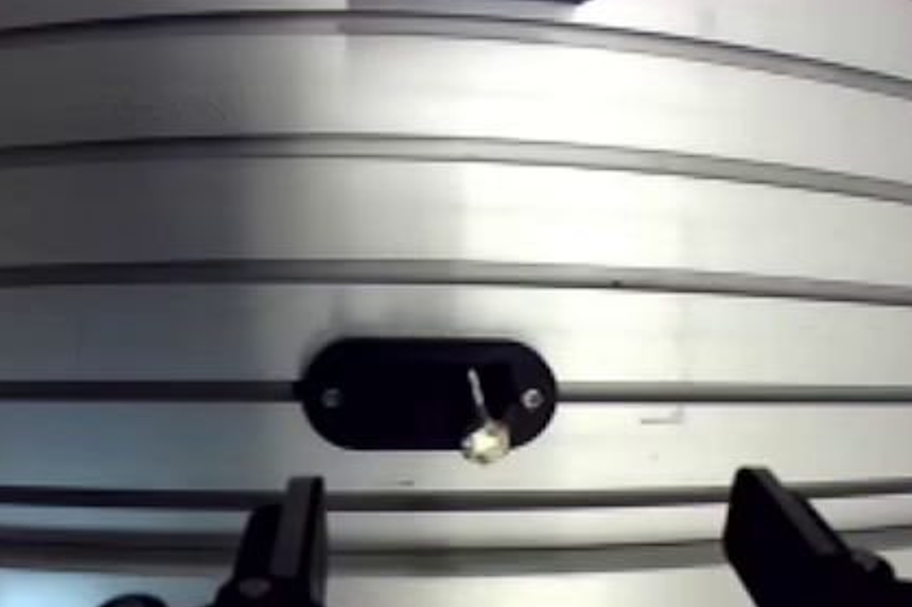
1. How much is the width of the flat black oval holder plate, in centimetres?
Around 4.5 cm.
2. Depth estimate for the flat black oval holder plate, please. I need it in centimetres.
Around 33.7 cm.
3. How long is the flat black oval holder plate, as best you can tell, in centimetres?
Around 10.8 cm.
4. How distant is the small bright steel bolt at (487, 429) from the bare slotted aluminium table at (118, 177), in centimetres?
Around 17.5 cm.
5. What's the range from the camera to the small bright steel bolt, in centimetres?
Around 30.2 cm.
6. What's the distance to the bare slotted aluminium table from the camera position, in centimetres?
Around 31.5 cm.
